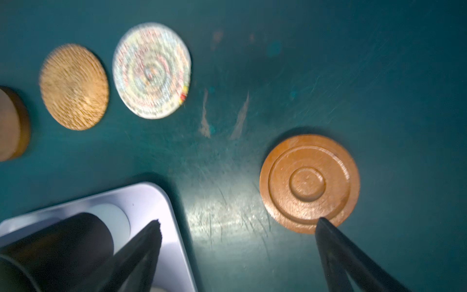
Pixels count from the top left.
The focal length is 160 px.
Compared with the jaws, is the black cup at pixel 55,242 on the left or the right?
Left
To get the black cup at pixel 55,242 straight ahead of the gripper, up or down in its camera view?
Down
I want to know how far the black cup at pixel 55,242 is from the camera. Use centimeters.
15.5 centimeters
